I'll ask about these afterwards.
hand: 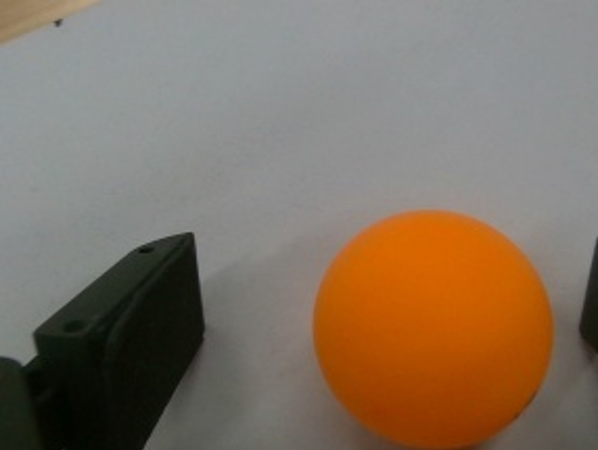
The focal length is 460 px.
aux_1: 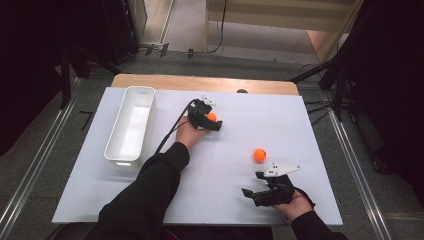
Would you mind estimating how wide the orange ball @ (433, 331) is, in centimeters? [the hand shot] roughly 3.8 cm
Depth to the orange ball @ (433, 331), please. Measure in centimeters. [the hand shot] roughly 6.7 cm
